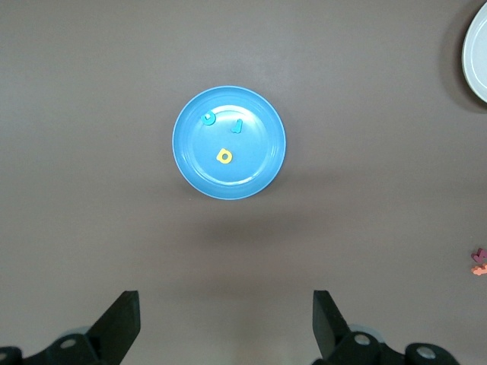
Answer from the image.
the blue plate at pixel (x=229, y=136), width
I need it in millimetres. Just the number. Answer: 197
